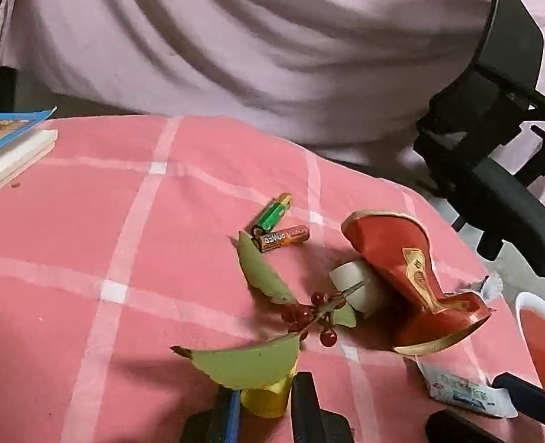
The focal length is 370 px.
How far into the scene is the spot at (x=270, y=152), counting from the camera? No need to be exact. 11 inches
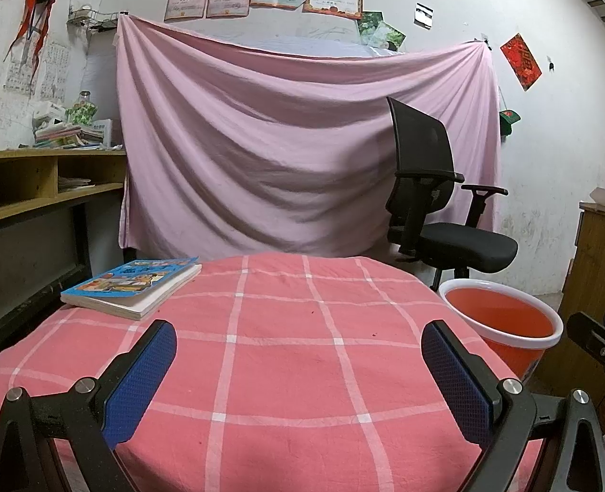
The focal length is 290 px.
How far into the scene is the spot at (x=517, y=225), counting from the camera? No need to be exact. 58 inches
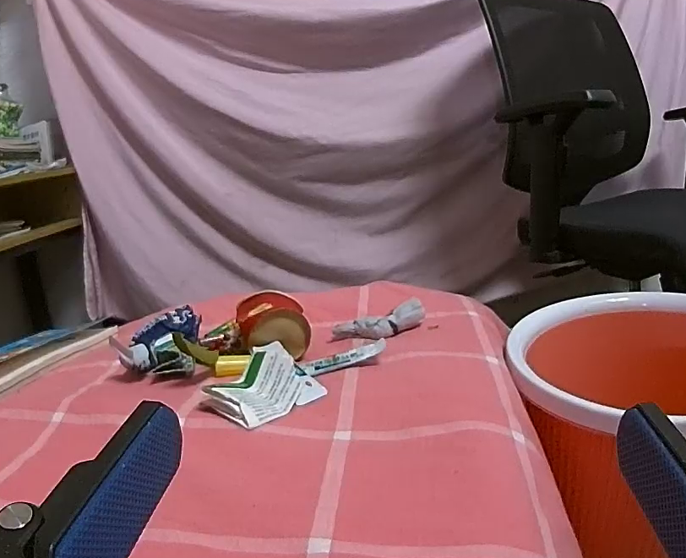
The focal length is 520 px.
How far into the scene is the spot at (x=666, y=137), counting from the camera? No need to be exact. 43 inches
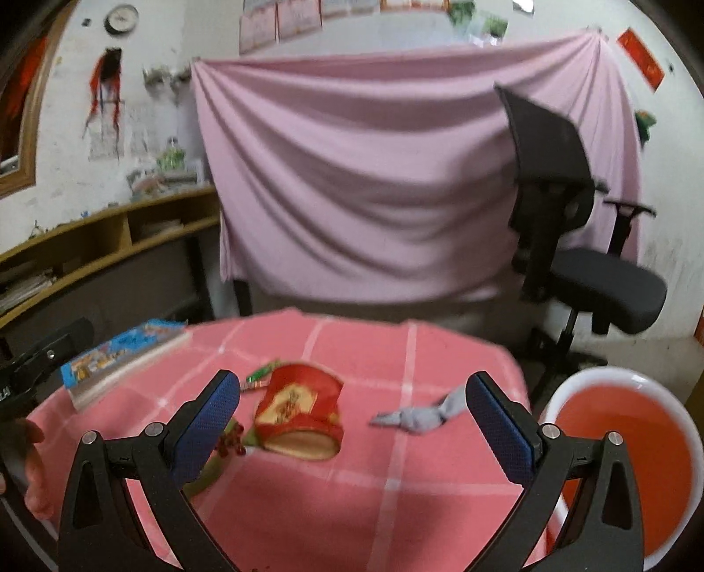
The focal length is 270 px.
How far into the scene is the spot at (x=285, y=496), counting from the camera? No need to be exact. 5 inches
